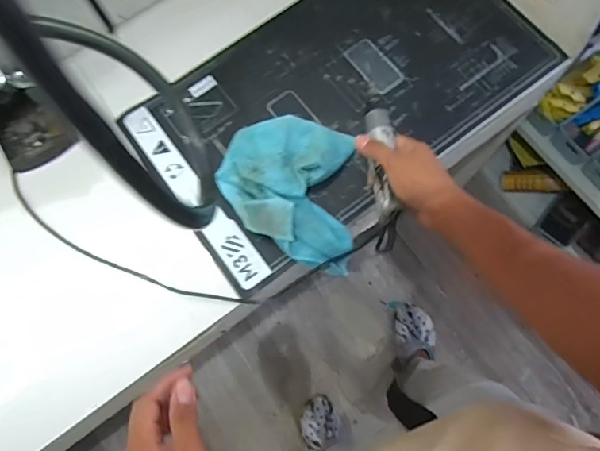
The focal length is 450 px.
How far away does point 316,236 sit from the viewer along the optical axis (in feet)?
1.934

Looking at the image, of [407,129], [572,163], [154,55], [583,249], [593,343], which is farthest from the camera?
[583,249]

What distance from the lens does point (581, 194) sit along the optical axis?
1.108 metres

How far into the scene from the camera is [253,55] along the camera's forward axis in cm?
68.1

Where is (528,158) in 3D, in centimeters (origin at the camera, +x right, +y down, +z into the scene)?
(63.3, -18.6, 124.7)

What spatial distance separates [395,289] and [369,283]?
0.082 meters

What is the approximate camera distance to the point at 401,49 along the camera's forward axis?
26.53 inches

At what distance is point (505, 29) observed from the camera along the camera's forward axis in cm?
66.8

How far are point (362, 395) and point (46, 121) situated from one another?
1.048 meters

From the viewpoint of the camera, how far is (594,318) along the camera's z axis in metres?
0.373

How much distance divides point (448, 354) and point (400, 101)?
0.903m

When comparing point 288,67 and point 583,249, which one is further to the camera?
point 583,249

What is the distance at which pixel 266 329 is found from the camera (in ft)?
4.359

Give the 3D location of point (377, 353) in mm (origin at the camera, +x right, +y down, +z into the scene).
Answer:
(224, 371, 1302)

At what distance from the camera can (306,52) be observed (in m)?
0.681

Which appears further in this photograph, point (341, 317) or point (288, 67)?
point (341, 317)

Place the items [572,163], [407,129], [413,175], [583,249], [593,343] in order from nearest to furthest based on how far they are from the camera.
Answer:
1. [593,343]
2. [413,175]
3. [407,129]
4. [572,163]
5. [583,249]

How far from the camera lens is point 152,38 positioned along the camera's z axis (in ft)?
2.333

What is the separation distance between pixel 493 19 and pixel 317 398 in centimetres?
100.0

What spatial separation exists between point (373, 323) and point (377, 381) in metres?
0.162

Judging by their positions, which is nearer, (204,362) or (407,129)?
(407,129)

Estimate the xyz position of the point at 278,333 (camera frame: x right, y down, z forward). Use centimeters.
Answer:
(-6.5, 31.8, 133.0)

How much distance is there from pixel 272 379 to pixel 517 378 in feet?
2.220
